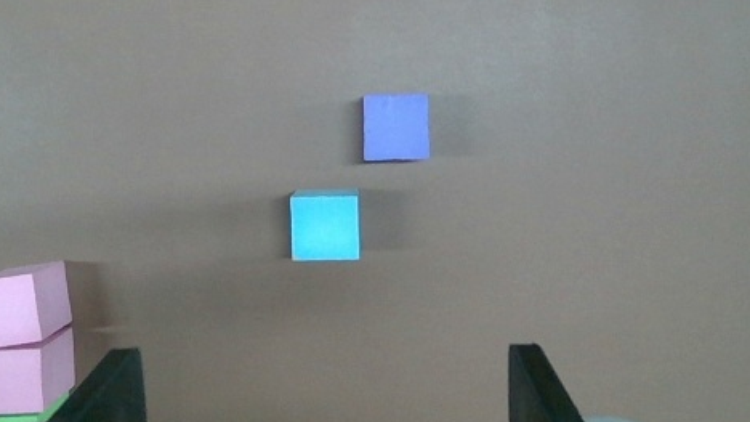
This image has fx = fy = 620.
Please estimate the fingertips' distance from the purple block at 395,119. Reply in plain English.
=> Distance from the fingertips to the purple block at 395,119: 404 mm.
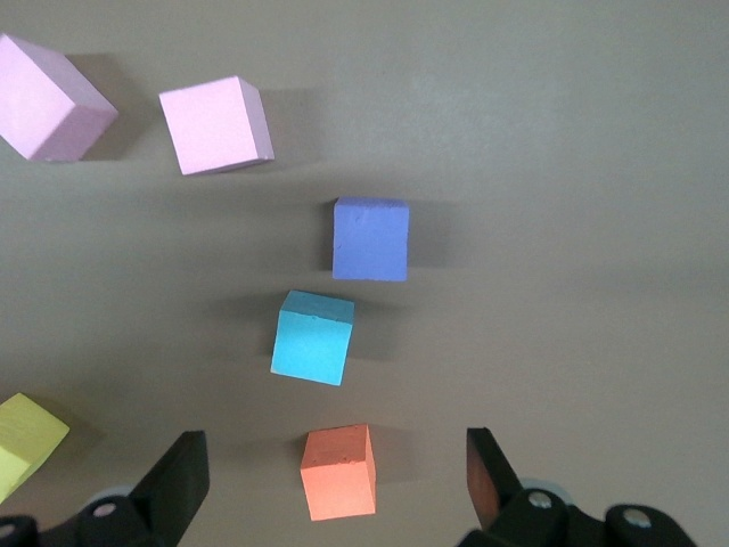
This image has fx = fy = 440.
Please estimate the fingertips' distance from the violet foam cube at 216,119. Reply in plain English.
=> Distance from the fingertips to the violet foam cube at 216,119: 254 mm.
